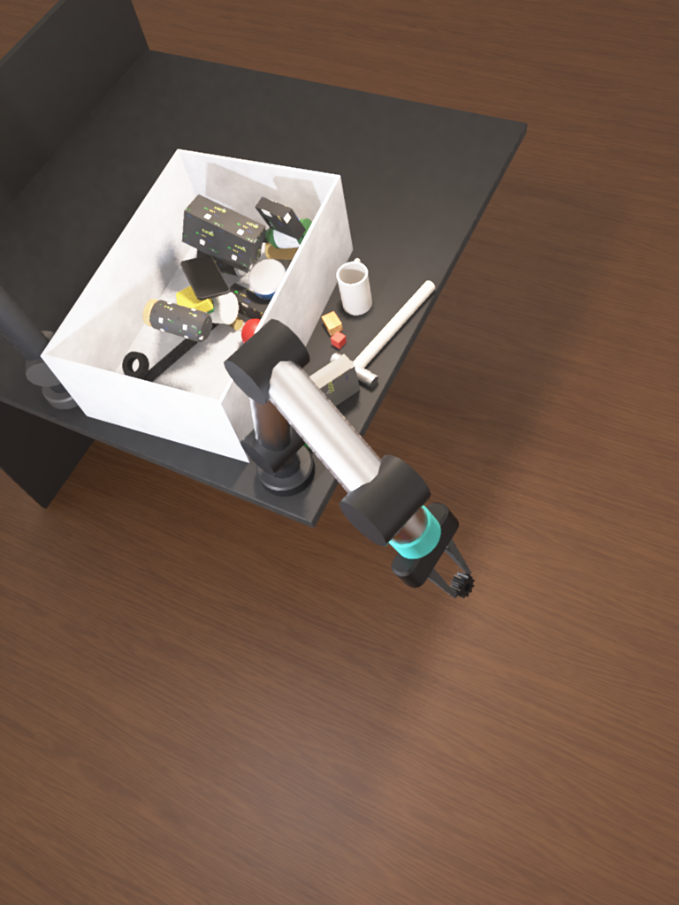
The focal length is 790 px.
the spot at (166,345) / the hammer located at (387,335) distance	0.5 m
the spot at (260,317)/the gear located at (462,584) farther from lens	The spot at (260,317)
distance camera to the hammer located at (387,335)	1.7 m
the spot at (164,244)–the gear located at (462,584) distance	1.1 m
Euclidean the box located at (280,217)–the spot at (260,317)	0.2 m
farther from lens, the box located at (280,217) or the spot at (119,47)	The spot at (119,47)
